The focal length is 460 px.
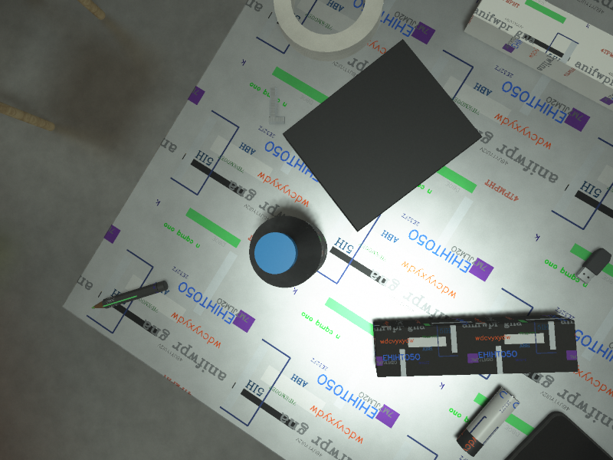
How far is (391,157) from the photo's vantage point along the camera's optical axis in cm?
44.9

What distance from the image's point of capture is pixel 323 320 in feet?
1.577

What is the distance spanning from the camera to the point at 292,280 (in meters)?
0.366

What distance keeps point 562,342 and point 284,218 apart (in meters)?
0.282

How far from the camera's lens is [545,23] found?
0.431 meters

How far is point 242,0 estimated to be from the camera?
54.45 inches

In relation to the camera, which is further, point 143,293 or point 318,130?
point 143,293

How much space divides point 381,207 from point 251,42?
22.8cm

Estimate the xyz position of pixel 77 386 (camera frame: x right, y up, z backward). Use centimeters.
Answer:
(-70.3, -47.7, -140.4)

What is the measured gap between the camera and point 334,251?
0.481 metres

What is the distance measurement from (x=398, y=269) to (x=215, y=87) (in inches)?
10.88

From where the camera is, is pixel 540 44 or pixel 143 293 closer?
pixel 540 44

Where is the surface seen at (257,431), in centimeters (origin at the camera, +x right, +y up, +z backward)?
(-5.2, -21.3, -48.5)

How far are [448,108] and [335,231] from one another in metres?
0.165

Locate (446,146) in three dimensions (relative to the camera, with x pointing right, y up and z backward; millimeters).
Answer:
(135, 80, -444)

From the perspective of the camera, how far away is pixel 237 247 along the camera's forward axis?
19.35 inches

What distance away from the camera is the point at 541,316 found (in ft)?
1.488

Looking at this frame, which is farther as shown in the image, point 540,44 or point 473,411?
point 473,411

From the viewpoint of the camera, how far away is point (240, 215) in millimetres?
492

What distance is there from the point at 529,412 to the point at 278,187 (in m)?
0.342
